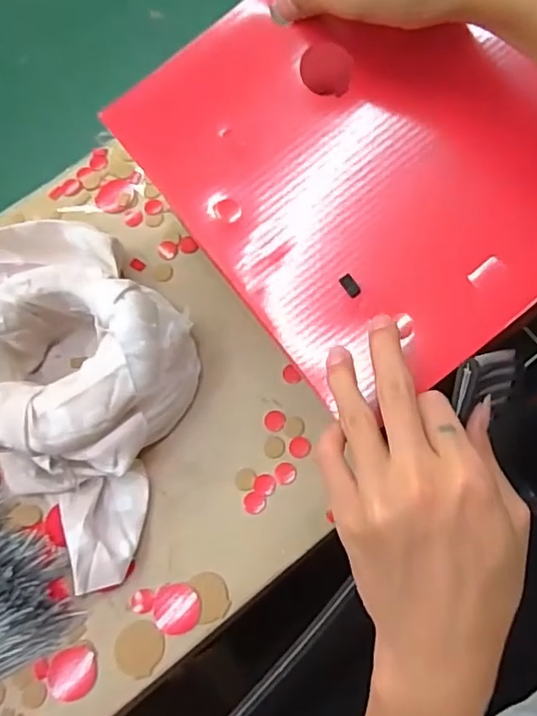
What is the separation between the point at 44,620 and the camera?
1.192ft

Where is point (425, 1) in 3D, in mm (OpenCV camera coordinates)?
(71, -158, 239)

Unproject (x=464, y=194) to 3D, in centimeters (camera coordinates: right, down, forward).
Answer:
(12.2, -10.1, 32.9)

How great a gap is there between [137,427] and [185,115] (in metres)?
0.18

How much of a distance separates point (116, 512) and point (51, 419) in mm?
76

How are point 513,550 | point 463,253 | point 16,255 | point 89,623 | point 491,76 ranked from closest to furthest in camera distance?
point 513,550 → point 491,76 → point 463,253 → point 89,623 → point 16,255

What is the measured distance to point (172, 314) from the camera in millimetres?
391

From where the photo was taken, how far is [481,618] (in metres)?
0.23

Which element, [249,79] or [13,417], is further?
[13,417]

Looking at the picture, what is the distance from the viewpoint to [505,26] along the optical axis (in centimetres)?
22.8

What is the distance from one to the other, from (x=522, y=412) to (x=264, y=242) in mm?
853

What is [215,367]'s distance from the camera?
0.40 m

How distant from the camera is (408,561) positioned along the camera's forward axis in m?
0.23

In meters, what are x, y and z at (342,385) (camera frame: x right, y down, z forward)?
(0.039, 0.012, 0.271)

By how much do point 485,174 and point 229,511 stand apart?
0.858ft

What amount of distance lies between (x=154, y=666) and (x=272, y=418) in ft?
0.52

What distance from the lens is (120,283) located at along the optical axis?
376 millimetres

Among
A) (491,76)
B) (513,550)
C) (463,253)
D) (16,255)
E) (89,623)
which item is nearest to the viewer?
(513,550)

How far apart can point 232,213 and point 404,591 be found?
0.23 m

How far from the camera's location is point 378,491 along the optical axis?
23.4 cm

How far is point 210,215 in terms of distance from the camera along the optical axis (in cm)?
33.9

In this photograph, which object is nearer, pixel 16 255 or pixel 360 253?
pixel 360 253

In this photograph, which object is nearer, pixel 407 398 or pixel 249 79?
pixel 407 398
